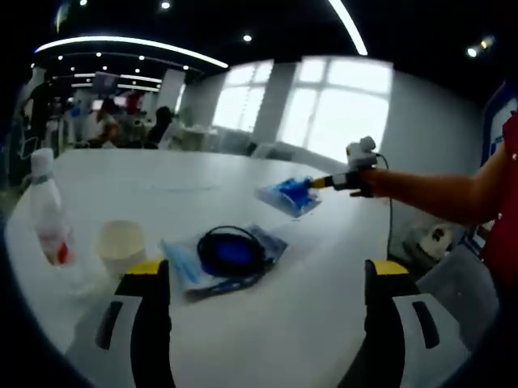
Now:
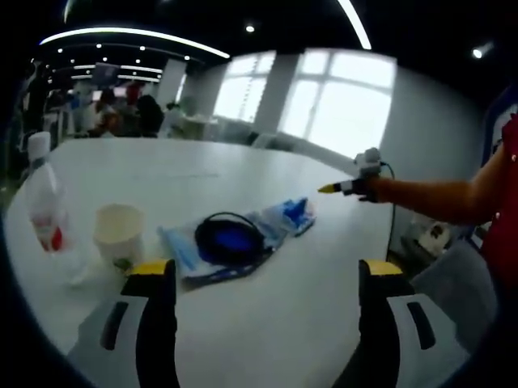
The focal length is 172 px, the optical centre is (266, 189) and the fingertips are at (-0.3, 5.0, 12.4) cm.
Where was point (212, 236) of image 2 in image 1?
[214, 249]
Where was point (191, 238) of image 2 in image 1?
[193, 252]
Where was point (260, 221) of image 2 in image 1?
[260, 233]
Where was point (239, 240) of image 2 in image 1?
[241, 252]
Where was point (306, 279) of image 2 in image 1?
[307, 289]
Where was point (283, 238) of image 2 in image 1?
[283, 249]
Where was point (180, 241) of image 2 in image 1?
[183, 254]
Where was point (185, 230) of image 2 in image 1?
[188, 244]
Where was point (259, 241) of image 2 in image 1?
[260, 253]
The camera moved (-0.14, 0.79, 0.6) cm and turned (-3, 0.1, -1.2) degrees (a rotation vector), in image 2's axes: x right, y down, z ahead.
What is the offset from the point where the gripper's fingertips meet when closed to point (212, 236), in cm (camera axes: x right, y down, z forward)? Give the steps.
In image 1: (214, 249)
Lens distortion: small
With the camera's turn undone = (214, 249) rotated by (3, -0.1, 1.2) degrees = (213, 238)
Parallax in y = 238 - 236 = 2 px, too small to triangulate
Estimated depth ≈ 26.3 cm
Right of the camera ≈ -8.7 cm
Down from the camera ≈ 7.6 cm
From the fingertips = (right, down, depth) - fingertips = (-8.7, 7.6, 26.3) - (-0.3, 5.0, 12.4) = (-8.4, 2.6, 13.9) cm
Would the fingertips close on that exact spot? no
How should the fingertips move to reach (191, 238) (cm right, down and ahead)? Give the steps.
In image 1: (193, 252)
Lens distortion: too large to triangulate
Estimated depth ≈ 25.0 cm
Right of the camera ≈ -12.0 cm
Down from the camera ≈ 7.9 cm
From the fingertips = (right, down, depth) - fingertips = (-12.0, 7.9, 25.0) - (-0.3, 5.0, 12.4) = (-11.7, 2.9, 12.6) cm
Would the fingertips close on that exact spot? no
